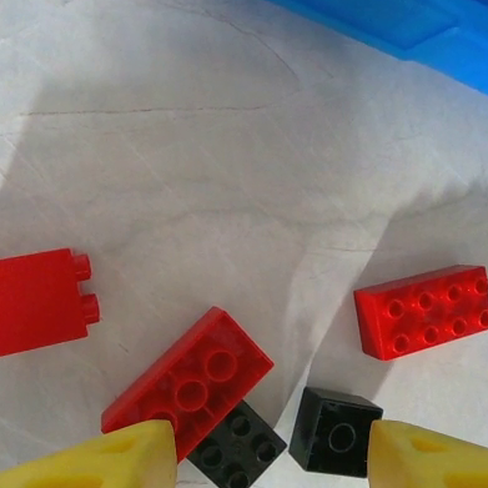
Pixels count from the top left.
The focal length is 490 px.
Q: If this image had been mistakenly mirrored left-to-right, on which side of the red lego @ [209, 370] would the red block @ [20, 303] appear, right or left?
A: Right.
Q: From the viewpoint of someone standing in front of the camera but facing toward the lens, on which side, right or left, does the red lego @ [209, 370] sit relative to the red block @ [20, 303]?
A: Left.
